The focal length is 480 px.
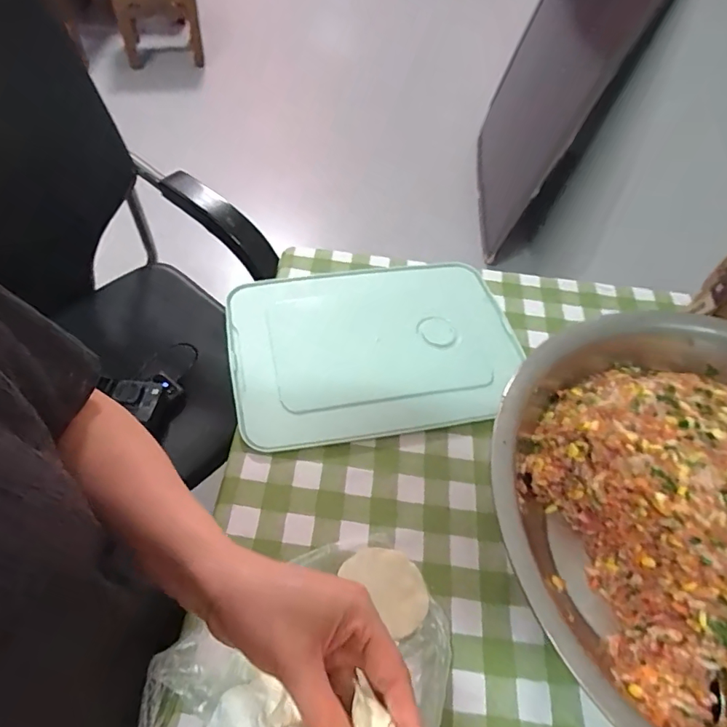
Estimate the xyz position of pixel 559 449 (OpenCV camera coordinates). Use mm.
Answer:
(172, 77, 436)

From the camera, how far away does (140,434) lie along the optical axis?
374 millimetres

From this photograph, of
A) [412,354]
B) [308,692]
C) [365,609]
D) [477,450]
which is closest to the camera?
[308,692]

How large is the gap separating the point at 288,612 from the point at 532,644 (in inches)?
8.60

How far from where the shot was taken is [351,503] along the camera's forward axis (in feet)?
1.385

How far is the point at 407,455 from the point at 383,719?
9.24 inches

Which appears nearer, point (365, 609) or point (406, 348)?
point (365, 609)

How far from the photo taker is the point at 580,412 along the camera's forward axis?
17.07 inches

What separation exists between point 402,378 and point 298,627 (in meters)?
0.290

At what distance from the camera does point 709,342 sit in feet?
1.560

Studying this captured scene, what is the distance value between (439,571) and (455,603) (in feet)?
0.088

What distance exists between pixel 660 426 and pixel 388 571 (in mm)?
253

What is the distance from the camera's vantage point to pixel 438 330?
539 mm

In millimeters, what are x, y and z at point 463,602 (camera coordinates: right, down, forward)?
(80, 192, 382)

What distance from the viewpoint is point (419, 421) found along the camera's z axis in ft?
1.557

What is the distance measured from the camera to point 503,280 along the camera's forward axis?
2.082ft

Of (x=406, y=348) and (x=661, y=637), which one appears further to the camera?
(x=406, y=348)

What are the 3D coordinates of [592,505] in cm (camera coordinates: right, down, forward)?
(19.7, 12.4, 42.4)

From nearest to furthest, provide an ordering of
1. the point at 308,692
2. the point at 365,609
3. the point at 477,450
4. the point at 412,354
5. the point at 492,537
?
the point at 308,692 → the point at 365,609 → the point at 492,537 → the point at 477,450 → the point at 412,354

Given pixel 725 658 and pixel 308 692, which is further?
pixel 725 658

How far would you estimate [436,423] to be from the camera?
0.476m

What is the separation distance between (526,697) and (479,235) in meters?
2.307

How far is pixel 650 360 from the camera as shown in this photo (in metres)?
0.506
